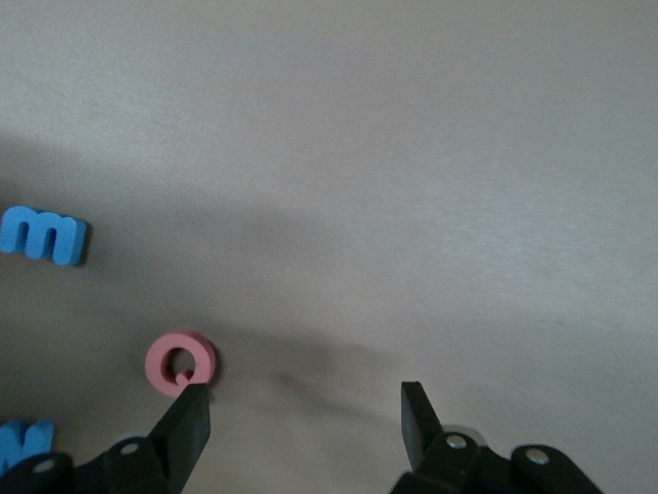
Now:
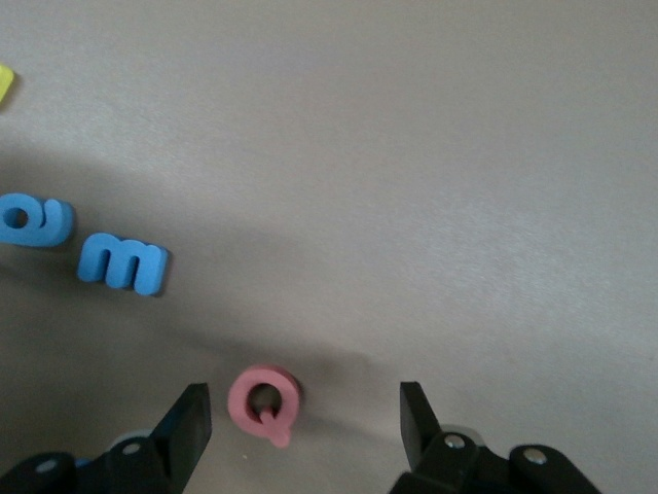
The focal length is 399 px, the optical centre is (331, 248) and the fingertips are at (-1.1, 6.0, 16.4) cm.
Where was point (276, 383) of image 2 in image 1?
[190, 347]
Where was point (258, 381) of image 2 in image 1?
[173, 345]
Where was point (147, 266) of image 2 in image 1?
[64, 237]
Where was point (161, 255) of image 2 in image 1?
[78, 228]
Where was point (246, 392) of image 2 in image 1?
[162, 355]
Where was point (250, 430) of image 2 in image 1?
[165, 391]
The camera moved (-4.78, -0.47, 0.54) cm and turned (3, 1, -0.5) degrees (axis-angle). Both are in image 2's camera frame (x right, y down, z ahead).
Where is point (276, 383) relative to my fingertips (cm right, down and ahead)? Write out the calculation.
Match in image 1: (190, 347)
Lens distortion: small
With the camera's turn undone = (190, 347) rotated by (-3, -1, 0.5) degrees = (179, 369)
Disparity in x = 179 - 276 = -97 px
Pixels from centre = 179 - 331 = -152 px
Depth = (focal length * move right - pixels from centre * move ahead) / disparity = (399 * (-4.78) - (-152) * 0.54) / (-97) = (-1907.22 - (-82.08)) / (-97) = -1825.14 / (-97) = 18.8 cm
Right of the camera = (x - centre x) * depth / focal length = (276 - 331) * 18.8 / 399 = -2.6 cm
Down from the camera = (y - centre y) * depth / focal length = (383 - 248) * 18.8 / 399 = 6.4 cm
From the fingertips = (right, down, depth) - fingertips = (-2.6, 6.4, 18.8) - (-1.1, 6.0, 16.4) = (-1.5, 0.4, 2.4) cm
Between the fingers? no
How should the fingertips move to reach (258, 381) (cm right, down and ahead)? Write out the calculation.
Match in image 1: (173, 345)
Lens distortion: small
With the camera's turn undone = (173, 345) rotated by (-3, -1, 0.5) degrees = (162, 367)
Disparity in x = 162 - 258 = -96 px
Pixels from centre = 162 - 331 = -169 px
Depth = (focal length * move right - pixels from centre * move ahead) / disparity = (399 * (-4.78) - (-169) * 0.54) / (-96) = (-1907.22 - (-91.26)) / (-96) = -1815.96 / (-96) = 18.9 cm
Right of the camera = (x - centre x) * depth / focal length = (258 - 331) * 18.9 / 399 = -3.5 cm
Down from the camera = (y - centre y) * depth / focal length = (381 - 248) * 18.9 / 399 = 6.3 cm
From the fingertips = (right, down, depth) - fingertips = (-3.5, 6.3, 18.9) - (-1.1, 6.0, 16.4) = (-2.4, 0.3, 2.5) cm
Between the fingers? no
